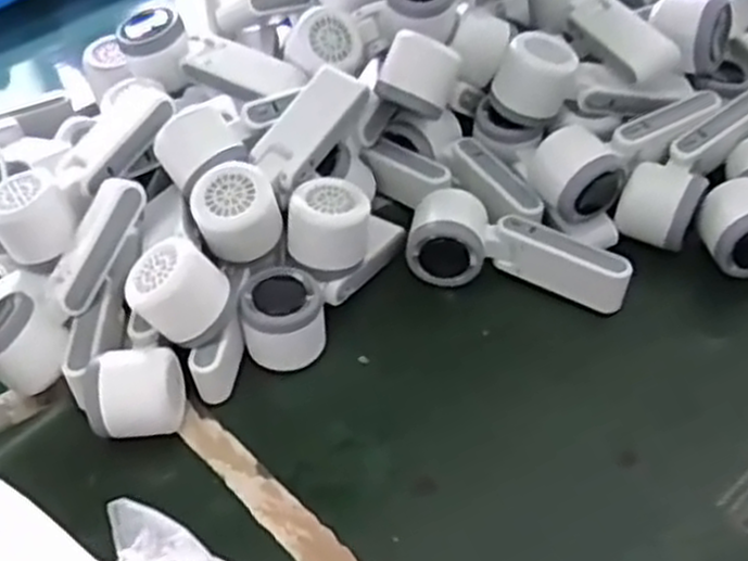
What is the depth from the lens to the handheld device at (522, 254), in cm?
65.4
